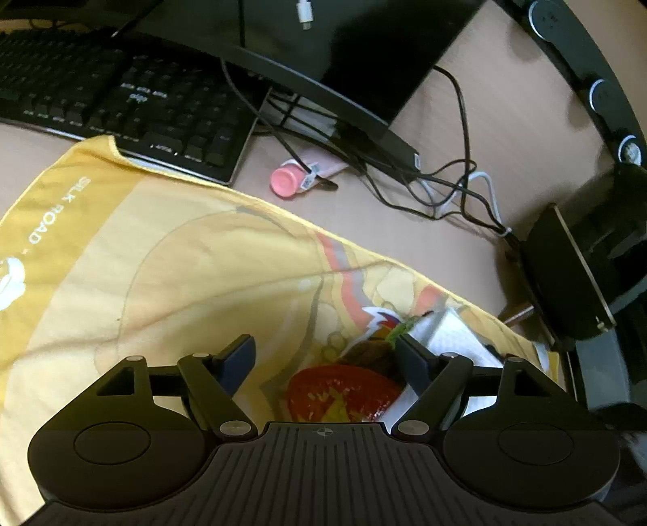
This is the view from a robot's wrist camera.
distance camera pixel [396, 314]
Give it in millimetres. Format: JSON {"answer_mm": 260}
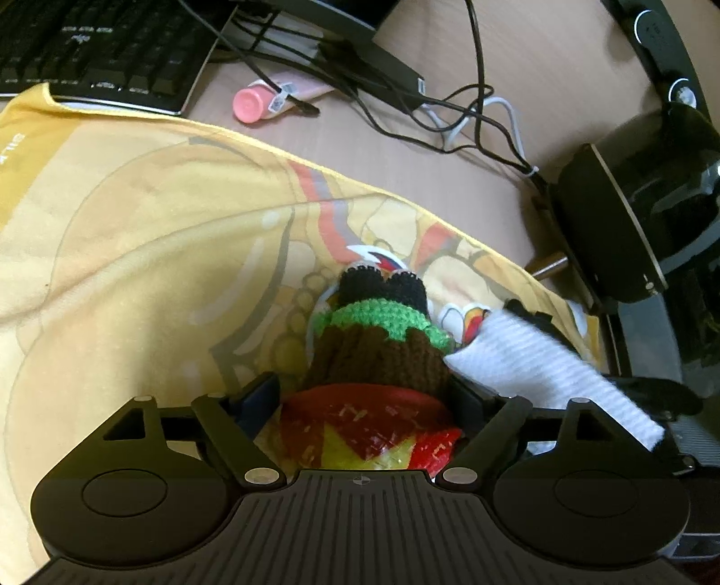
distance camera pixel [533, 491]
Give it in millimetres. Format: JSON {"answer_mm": 52}
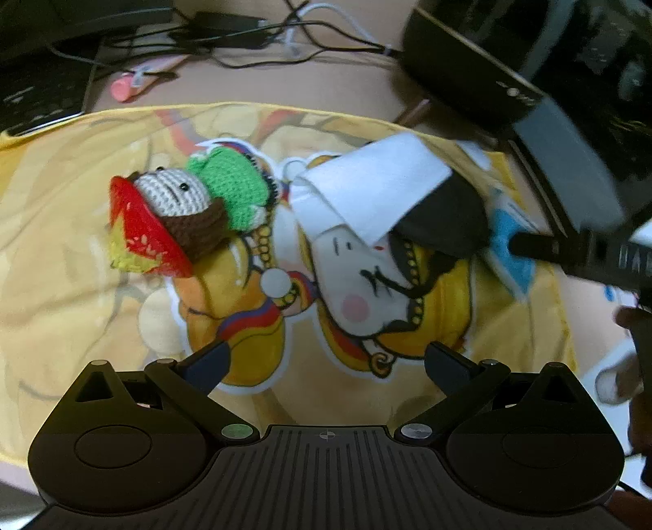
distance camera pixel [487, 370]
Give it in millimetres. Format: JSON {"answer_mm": 85}
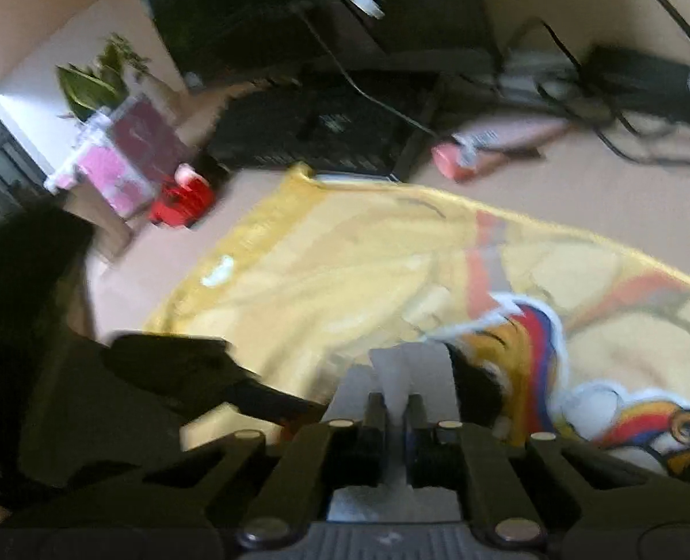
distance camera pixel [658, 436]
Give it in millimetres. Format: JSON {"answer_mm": 147}
